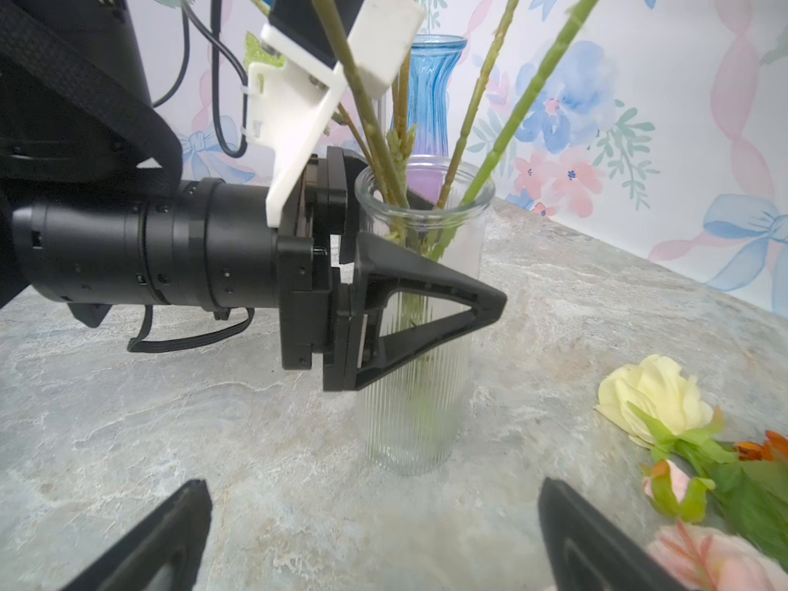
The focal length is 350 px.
how much sideways and how much vertical for the gripper to target the pink bloom at (x=747, y=579)
(Unit: centimeters) No need to be exact. -> 19 centimeters to the right; 11 centimeters down
Checking: how far is the vase at (x=410, y=409) from my camera right now? (Unit: centimeters) No need to be exact. -> about 23 centimeters
What forward advance puts the fingertips level with the cream rose at (x=647, y=386)? (Unit: centimeters) No need to be exact. -> about 15 centimeters
Forward gap along the tool axis between gripper tips and the pink bloom at (x=747, y=579)? (Unit: centimeters) No need to be exact. -> about 3 centimeters
Do I correct left or right to get aligned with the cream rose at (x=647, y=386)? -> right
From the wrist camera, does the vase at (x=410, y=409) show up left or right of the gripper? -> right
